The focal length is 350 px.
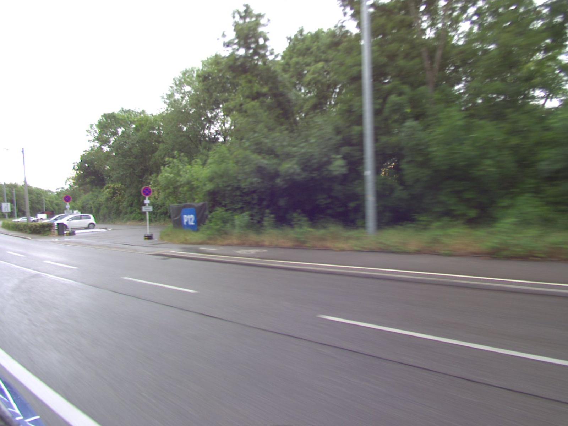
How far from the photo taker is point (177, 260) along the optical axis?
12.9m

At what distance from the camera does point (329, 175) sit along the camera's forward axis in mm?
14033

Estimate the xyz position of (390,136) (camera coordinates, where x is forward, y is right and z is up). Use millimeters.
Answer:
(13291, 4000, 2809)

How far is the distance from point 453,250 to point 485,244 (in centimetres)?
79

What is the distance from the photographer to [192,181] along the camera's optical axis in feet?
69.8

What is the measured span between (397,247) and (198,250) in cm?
986

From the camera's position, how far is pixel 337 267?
9.27 meters

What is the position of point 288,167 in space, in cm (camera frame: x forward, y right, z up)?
(1314, 17, 164)

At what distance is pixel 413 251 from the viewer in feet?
34.1

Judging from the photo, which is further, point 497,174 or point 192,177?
point 192,177

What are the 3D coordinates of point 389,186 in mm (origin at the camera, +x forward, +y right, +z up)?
(13519, 4025, 978)

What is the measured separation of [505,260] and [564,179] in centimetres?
345

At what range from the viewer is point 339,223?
15.4m

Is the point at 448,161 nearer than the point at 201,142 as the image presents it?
Yes

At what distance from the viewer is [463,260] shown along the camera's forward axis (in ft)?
30.1

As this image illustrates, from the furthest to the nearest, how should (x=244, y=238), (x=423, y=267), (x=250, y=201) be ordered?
(x=250, y=201) → (x=244, y=238) → (x=423, y=267)

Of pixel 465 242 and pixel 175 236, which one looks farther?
pixel 175 236

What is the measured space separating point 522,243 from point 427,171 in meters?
3.69

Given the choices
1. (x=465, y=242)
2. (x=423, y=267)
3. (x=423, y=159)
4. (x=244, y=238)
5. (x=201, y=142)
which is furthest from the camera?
(x=201, y=142)

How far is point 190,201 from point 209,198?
2.58m

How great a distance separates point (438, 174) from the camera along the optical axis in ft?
38.6

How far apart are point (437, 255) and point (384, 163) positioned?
5453mm

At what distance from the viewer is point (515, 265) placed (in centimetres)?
831
